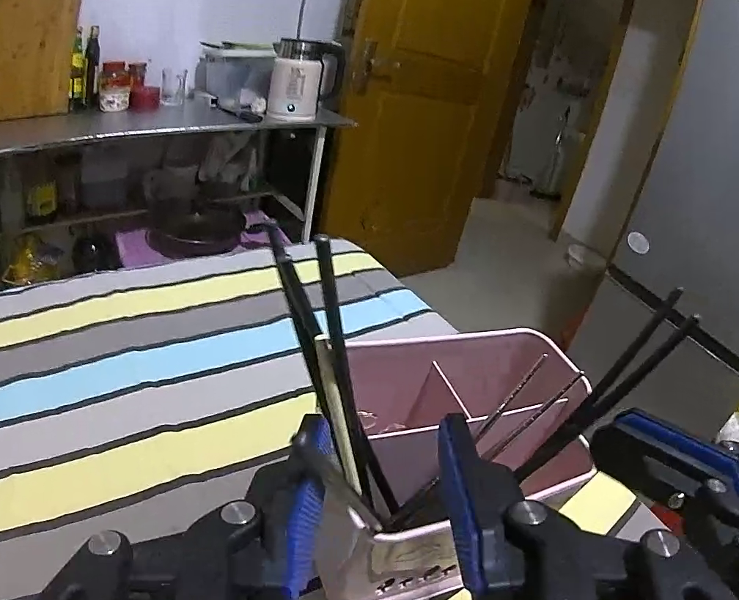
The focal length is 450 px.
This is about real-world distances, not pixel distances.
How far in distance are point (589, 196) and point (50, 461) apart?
3040 millimetres

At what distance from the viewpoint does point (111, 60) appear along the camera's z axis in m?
1.115

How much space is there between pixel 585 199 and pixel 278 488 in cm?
306.1

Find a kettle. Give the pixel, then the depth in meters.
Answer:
(298, 88), 1.133 meters

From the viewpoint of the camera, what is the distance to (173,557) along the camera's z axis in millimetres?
65

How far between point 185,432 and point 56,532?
0.434 ft

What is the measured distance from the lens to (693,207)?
0.803m

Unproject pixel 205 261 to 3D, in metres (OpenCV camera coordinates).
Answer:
(-0.203, -0.047, 0.531)

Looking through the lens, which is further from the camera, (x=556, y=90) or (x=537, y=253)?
(x=556, y=90)

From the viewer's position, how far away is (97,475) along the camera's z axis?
0.263m

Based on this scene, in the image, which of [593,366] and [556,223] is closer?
[593,366]

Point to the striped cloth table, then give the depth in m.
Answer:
[27, 384], 0.308 m

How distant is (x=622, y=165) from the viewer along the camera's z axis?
2.407 metres

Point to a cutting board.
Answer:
(31, 47)

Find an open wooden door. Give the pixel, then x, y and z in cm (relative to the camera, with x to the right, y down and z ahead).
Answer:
(438,55), at (24.2, -89.4, 145.8)

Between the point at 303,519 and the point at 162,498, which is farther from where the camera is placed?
the point at 162,498

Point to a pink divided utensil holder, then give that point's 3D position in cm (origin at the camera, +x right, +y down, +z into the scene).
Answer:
(511, 363), at (9.1, 4.0, 27.8)

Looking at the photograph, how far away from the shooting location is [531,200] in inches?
142.63

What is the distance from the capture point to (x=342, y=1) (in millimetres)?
1468

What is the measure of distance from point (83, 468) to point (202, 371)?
0.141m

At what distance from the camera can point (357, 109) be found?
139.2cm

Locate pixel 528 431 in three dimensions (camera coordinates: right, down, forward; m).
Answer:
(0.095, 0.078, 0.249)
